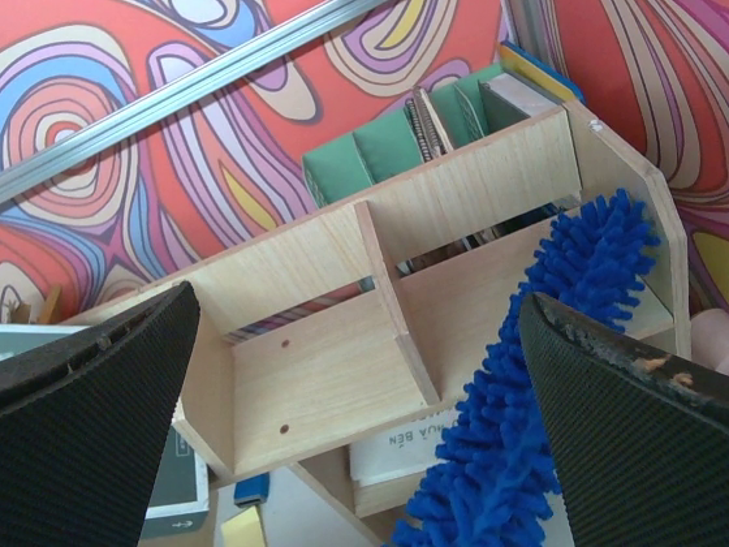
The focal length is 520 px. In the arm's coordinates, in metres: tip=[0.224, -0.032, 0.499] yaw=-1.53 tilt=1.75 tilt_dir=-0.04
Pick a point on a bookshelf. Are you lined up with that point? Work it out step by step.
Bookshelf: at (324, 365)
Spot straight below the gripper: below the image
Error right in the image: about -0.142 m
Error up in the image: about 0.189 m
Image right, in the arm's axes = (cos(yaw), sin(yaw)) = (cos(-1.53), sin(-1.53)) = (0.041, -0.999)
Image up, in the arm's axes = (-sin(yaw), cos(yaw)) = (0.999, 0.041)
Move = error right * image right + error up * image up = -0.142 * (0.041, -0.999) + 0.189 * (0.999, 0.041) = (0.183, 0.150) m
Goal = tip + move = (0.224, -0.032) + (0.183, 0.150) = (0.407, 0.118) m
Distance to move = sqrt(0.183^2 + 0.150^2) = 0.237 m
Lined up (within 0.02 m)? 0.237 >= 0.02, so no
